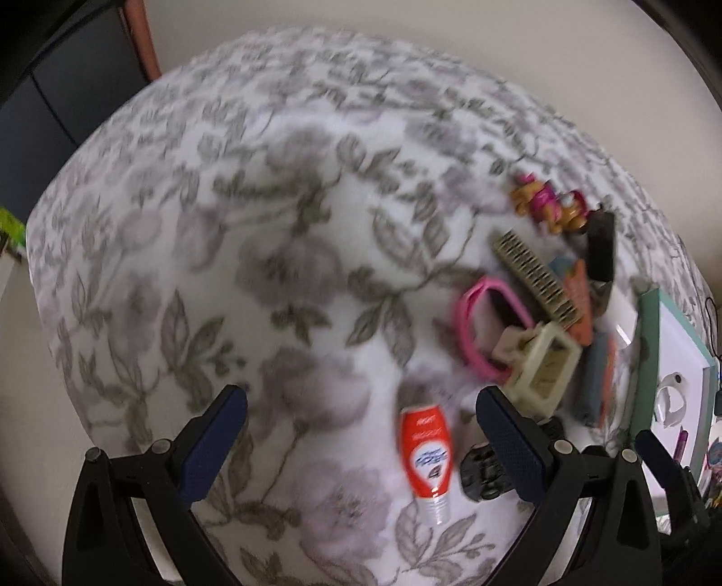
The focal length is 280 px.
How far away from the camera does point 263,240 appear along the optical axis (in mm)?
176

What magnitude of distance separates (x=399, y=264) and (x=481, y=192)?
4.12 inches

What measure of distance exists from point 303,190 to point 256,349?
0.390 feet

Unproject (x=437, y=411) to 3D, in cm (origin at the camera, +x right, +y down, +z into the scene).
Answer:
(3.9, 5.1, 13.0)

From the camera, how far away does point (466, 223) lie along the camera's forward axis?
0.613 ft

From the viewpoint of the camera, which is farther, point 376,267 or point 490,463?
point 376,267

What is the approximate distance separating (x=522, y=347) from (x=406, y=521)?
12.2 centimetres

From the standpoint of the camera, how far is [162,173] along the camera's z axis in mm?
198

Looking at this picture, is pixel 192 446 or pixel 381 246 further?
pixel 381 246

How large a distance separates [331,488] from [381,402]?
0.191ft

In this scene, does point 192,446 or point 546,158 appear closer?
point 192,446

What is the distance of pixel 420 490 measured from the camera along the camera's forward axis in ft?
0.40

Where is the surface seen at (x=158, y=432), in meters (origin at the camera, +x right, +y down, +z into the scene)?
(-0.132, 0.080, 0.132)

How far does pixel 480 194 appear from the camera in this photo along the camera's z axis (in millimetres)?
197

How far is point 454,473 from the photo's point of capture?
0.445ft

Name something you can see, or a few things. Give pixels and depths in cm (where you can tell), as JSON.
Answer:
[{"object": "comb", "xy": [534, 277], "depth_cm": 15.5}, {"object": "floral cloth", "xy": [253, 252], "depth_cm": 17.2}, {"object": "black block", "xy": [600, 248]}, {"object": "pink ring", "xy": [474, 328]}]

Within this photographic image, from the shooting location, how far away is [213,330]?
0.15 metres

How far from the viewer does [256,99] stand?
23.7 cm
